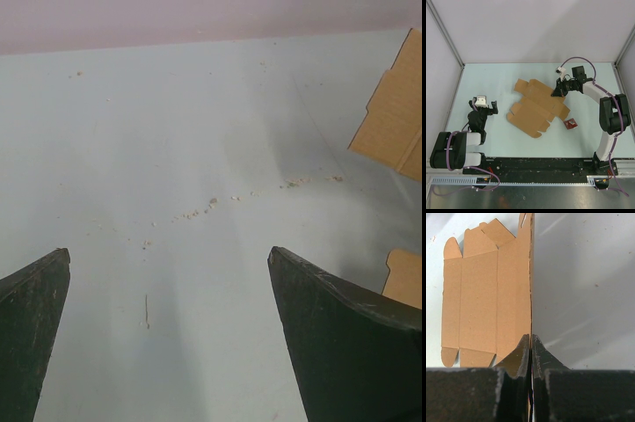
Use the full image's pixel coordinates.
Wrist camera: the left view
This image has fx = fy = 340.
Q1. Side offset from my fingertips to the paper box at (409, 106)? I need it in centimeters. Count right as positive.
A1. 16.8

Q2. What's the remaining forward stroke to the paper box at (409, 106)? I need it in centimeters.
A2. 12.7

